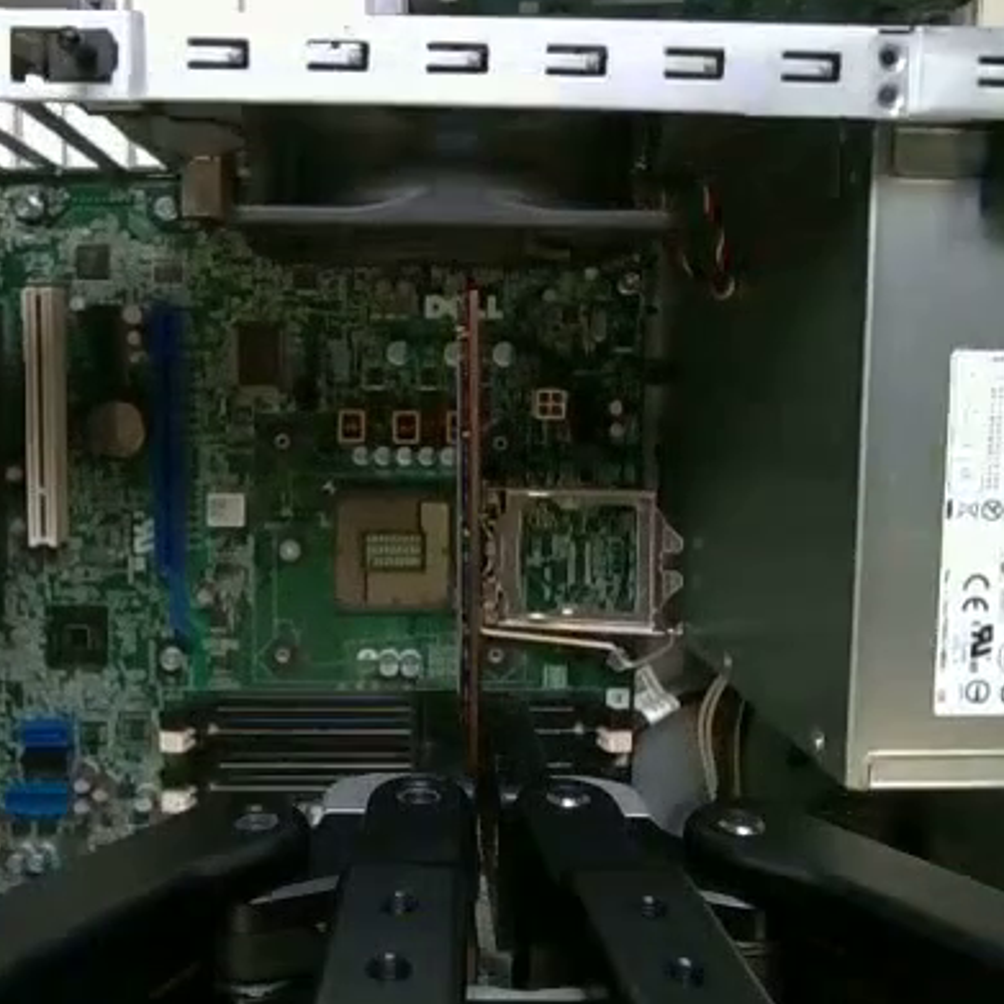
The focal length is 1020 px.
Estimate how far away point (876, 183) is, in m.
0.204
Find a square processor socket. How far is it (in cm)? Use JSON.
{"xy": [391, 535], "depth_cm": 35.1}
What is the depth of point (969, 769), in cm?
21.6
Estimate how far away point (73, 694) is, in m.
0.356
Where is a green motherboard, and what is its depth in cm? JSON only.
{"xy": [255, 532], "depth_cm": 35.2}
